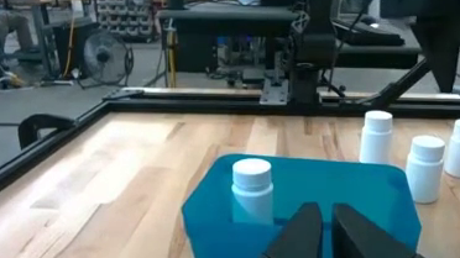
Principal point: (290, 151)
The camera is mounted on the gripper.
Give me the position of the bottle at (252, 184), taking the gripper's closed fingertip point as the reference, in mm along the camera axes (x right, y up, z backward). [-45, -12, -263]
